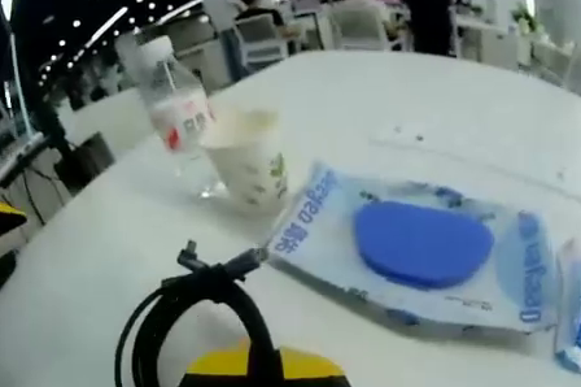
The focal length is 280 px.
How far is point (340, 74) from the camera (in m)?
0.537
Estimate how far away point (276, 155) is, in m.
0.218
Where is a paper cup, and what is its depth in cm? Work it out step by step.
Pixel: (257, 161)
Endpoints: (216, 168), (282, 153)
Size in the image = √((282 − 216)² + (168 − 153)²) = 68 px
Actual size ≈ 5.5 cm
Distance = focal length × actual size / size in the image = 280 × 5.5 / 68 = 22.6 cm
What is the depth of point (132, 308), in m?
0.212
